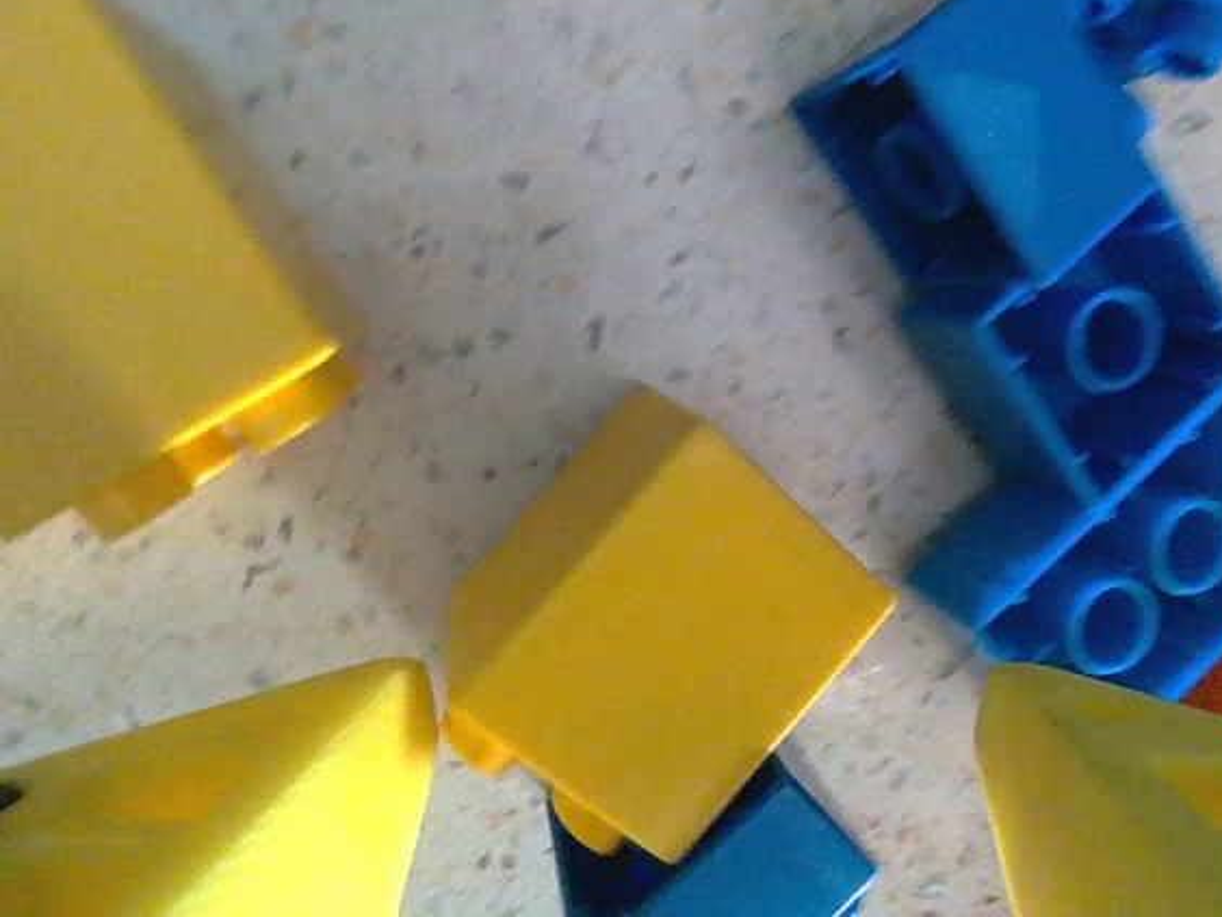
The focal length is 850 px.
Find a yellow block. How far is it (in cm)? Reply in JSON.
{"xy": [661, 614], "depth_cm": 8.7}
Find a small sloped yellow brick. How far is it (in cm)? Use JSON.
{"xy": [165, 343], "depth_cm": 7.1}
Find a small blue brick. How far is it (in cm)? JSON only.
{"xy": [739, 863], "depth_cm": 9.7}
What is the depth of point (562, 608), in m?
0.085
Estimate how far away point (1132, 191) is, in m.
0.094
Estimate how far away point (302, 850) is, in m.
0.066
